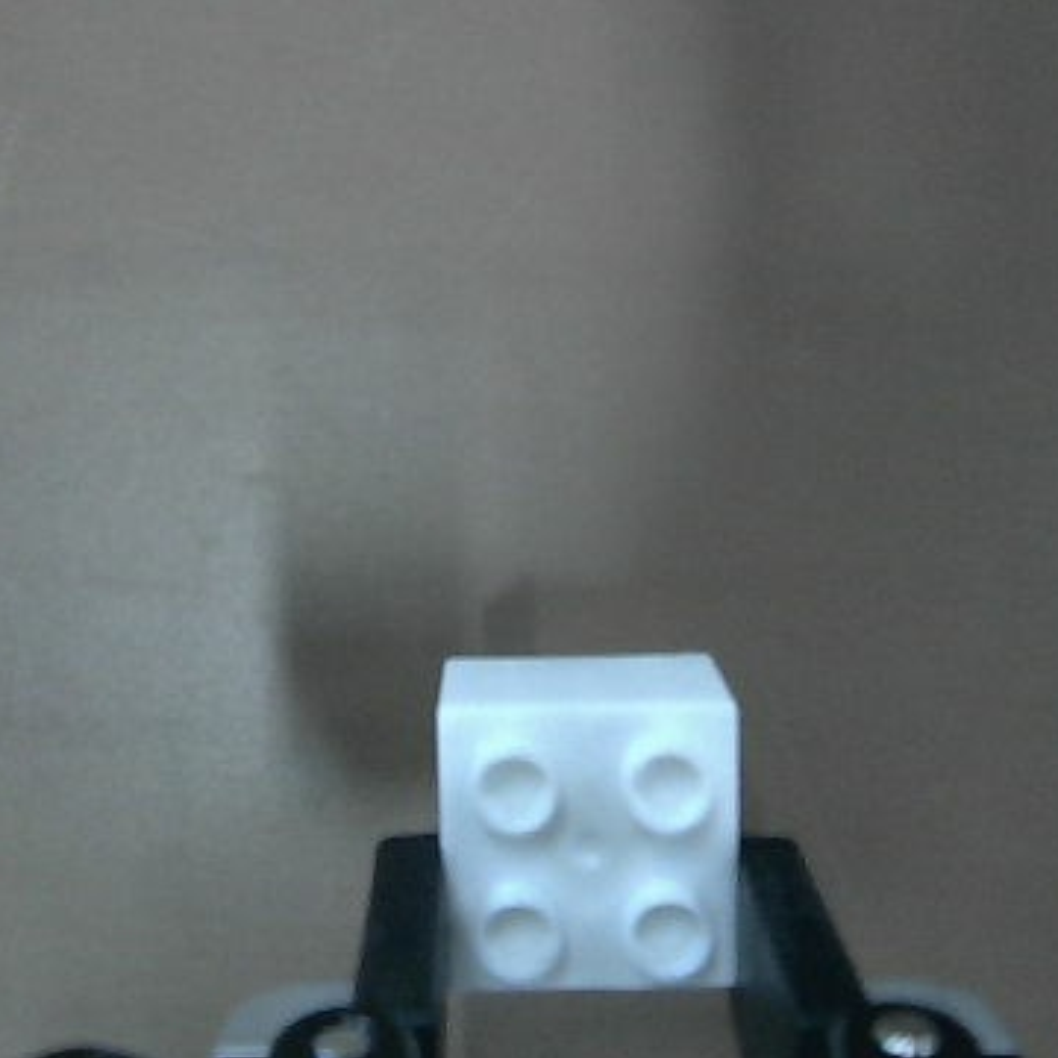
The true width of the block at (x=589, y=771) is 3.0 cm.
